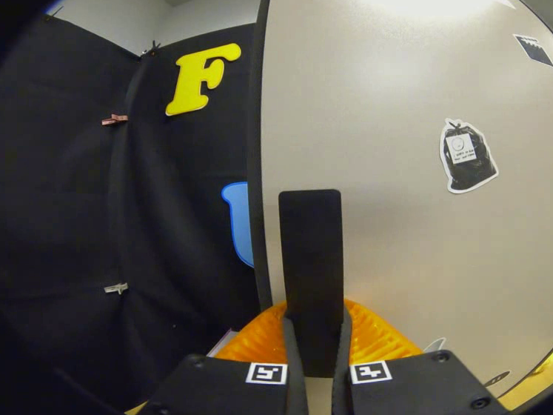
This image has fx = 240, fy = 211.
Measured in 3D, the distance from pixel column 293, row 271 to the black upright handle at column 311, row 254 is 1.2 centimetres.
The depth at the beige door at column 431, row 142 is 10.7 centimetres.
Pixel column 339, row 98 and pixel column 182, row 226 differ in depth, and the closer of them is pixel column 339, row 98.
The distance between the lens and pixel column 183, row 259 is 65.7 centimetres.
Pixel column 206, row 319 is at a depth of 67.3 centimetres.
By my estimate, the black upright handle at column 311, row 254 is 9.9 centimetres from the camera.
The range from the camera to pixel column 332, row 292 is 9.8 centimetres.
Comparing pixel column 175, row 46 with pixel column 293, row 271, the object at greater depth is pixel column 175, row 46.
